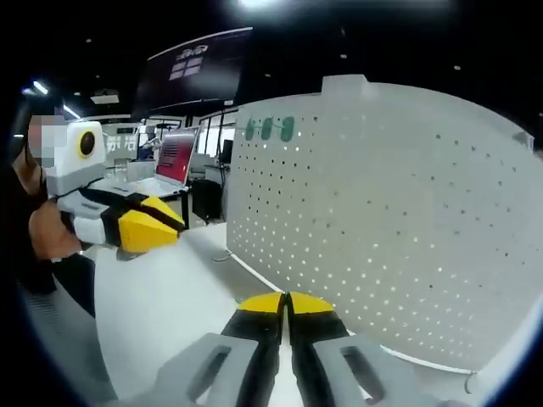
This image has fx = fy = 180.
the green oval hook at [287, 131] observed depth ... 286 millimetres
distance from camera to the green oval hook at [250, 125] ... 345 millimetres
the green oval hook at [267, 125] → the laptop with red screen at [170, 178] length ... 573 millimetres
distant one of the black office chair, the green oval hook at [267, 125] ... the black office chair
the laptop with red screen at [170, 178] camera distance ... 659 millimetres
